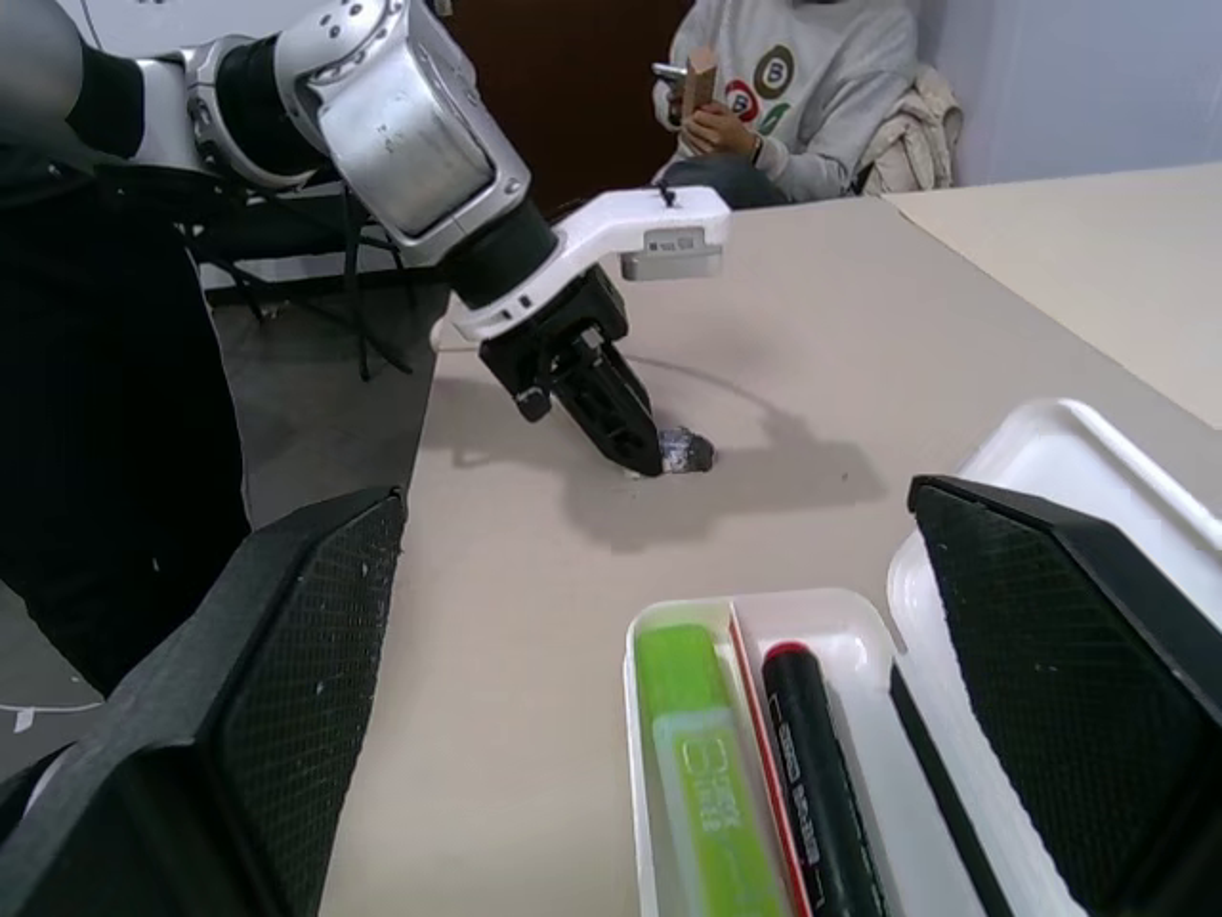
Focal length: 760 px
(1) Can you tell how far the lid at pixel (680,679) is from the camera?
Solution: Maybe 24.0 centimetres.
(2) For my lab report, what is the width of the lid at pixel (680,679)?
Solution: It's about 2.5 centimetres across.
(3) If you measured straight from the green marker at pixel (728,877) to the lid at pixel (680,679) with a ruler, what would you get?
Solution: approx 6.2 centimetres
